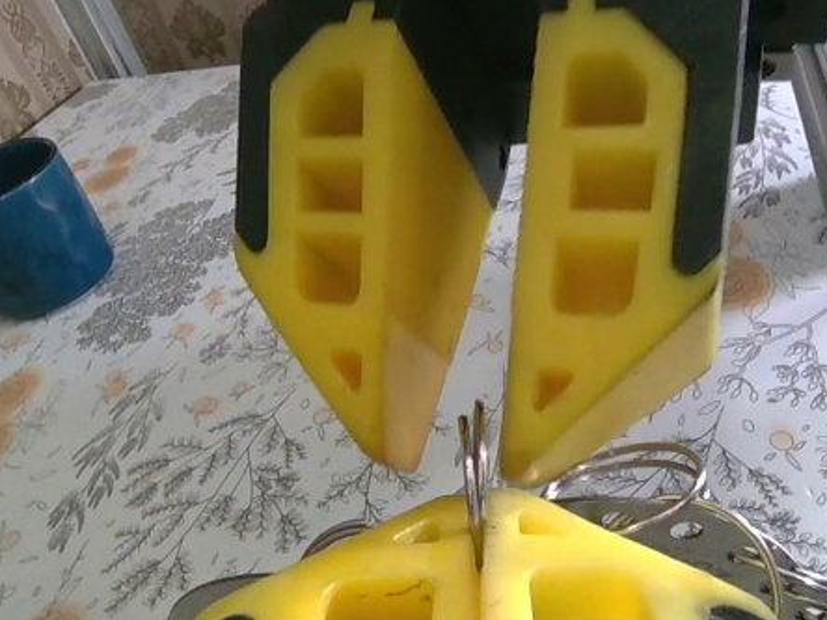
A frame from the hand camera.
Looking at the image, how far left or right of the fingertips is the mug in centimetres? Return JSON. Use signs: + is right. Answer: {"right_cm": -26.6}
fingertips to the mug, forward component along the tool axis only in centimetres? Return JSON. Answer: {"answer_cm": 31.2}
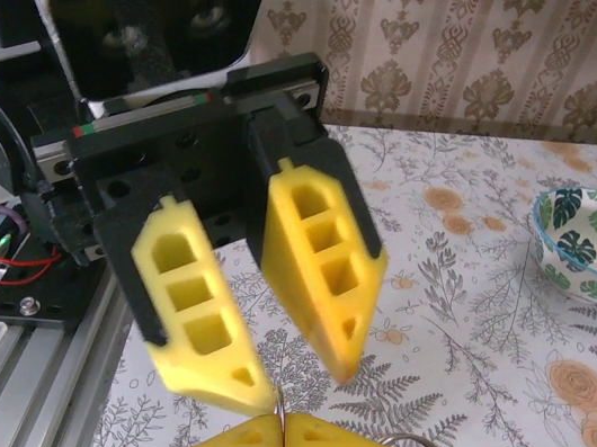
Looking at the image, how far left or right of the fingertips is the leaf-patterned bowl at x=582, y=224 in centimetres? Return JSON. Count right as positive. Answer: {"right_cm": 27.6}
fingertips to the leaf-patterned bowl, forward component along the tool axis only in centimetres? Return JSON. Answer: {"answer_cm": 29.9}
